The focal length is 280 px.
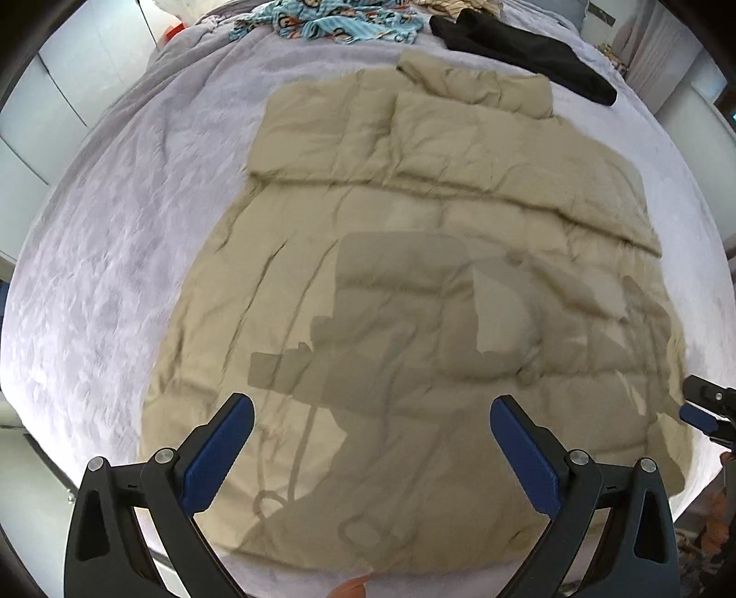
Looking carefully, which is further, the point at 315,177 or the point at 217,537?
the point at 315,177

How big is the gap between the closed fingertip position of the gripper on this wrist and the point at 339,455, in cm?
7.1

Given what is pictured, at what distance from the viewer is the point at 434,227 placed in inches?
9.78

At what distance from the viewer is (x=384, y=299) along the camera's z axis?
0.698ft

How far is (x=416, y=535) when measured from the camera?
0.147m

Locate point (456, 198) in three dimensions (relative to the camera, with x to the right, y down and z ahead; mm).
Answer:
(86, -117, 262)

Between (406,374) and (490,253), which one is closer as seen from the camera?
(406,374)

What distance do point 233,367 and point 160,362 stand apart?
70 millimetres

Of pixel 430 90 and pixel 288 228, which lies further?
pixel 430 90

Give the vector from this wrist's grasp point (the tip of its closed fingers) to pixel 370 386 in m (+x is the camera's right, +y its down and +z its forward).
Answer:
(0.000, 0.013, 0.059)

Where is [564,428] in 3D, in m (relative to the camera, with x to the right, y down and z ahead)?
(0.163, 0.095, 0.185)

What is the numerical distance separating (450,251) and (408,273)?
47 millimetres

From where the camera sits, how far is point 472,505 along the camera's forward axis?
0.514ft

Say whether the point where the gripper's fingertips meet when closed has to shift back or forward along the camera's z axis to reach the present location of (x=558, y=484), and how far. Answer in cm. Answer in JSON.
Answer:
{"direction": "back", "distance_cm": 7.6}

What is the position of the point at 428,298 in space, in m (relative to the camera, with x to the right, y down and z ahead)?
(0.045, -0.012, 0.216)

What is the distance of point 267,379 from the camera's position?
0.617ft

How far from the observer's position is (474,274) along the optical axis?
0.228 metres

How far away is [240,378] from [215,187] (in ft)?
0.737

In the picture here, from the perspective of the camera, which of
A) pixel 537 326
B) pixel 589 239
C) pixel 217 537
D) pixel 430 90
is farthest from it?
pixel 430 90

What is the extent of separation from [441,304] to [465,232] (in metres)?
0.085

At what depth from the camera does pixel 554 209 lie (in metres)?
0.244

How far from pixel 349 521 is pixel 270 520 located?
54mm

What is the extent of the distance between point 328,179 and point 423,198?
9.4 centimetres

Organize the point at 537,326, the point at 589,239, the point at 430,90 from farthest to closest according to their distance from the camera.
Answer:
the point at 430,90, the point at 589,239, the point at 537,326

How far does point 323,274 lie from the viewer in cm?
21.9

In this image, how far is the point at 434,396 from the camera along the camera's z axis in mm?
189

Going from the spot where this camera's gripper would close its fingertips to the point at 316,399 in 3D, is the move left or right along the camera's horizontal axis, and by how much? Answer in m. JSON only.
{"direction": "left", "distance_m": 0.036}
